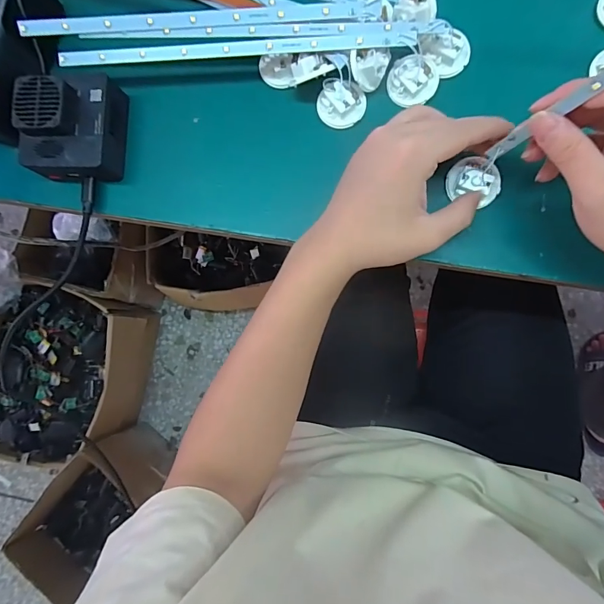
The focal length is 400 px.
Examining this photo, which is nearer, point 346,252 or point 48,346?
point 346,252

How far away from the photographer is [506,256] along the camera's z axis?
11.84 inches

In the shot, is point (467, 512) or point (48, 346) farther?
point (48, 346)

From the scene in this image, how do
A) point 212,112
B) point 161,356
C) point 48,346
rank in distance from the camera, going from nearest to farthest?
point 212,112 → point 48,346 → point 161,356

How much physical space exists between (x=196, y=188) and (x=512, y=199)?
25.6 cm

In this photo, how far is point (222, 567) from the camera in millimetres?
244

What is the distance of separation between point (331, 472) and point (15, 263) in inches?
34.05

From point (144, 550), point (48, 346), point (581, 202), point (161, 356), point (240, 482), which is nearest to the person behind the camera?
point (581, 202)

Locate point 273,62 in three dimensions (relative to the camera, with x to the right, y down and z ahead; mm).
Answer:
(-23, -191, 315)

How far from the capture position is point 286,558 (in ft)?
0.887

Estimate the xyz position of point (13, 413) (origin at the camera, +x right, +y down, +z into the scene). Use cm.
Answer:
(-64.1, 24.7, 89.1)

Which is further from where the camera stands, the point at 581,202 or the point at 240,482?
the point at 240,482

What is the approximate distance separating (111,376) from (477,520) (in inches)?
32.09

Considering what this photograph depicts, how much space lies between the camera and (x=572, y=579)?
0.799 ft

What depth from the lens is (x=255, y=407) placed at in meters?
0.299

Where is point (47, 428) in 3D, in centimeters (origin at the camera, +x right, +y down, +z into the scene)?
(-57.4, 28.5, 90.3)

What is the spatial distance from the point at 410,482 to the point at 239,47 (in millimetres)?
382

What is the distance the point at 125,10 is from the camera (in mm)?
363

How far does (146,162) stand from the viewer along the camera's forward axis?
34.6 centimetres

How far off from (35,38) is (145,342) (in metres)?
0.821

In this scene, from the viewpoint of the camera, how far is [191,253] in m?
0.900

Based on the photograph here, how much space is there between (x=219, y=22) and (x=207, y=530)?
364mm

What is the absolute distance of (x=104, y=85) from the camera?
31.4 cm
